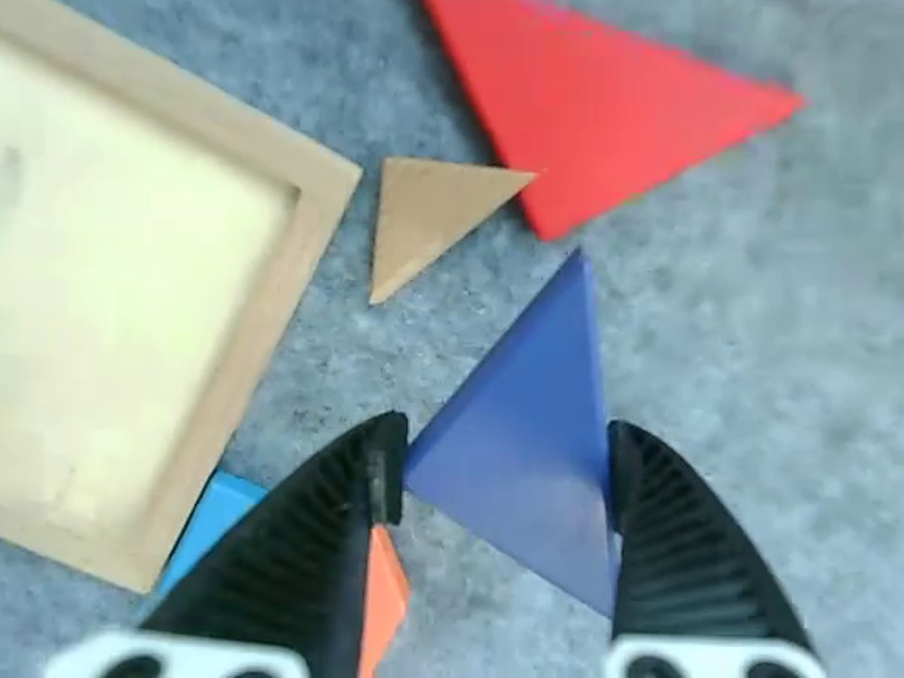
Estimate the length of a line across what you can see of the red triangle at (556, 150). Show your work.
Actual span: about 4.7 cm
Edge pixels: (529, 224), (605, 23)
Span in pixels = sqrt((605 - 529)^2 + (224 - 23)^2) = 215 px
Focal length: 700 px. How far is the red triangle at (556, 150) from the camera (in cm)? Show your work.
Depth = focal length * actual span / span in pixels = 700 * 4.7 / 215 = 15.3 cm
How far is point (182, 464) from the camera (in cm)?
16.9
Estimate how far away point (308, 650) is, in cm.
7.7
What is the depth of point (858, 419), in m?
0.187
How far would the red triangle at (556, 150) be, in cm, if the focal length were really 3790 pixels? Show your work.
Depth = focal length * actual span / span in pixels = 3790 * 4.7 / 215 = 82.9 cm
